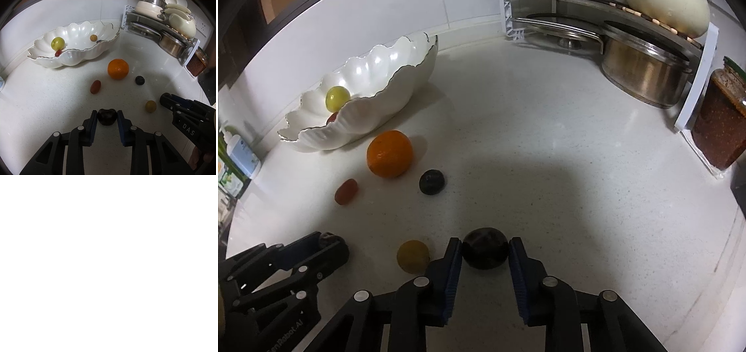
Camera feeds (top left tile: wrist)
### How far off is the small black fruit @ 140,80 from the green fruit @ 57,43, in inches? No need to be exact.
About 10 in

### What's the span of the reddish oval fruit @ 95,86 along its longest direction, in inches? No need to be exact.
About 1 in

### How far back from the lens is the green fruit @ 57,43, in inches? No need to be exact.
About 8 in

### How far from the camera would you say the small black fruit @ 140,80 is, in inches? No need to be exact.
About 7 in

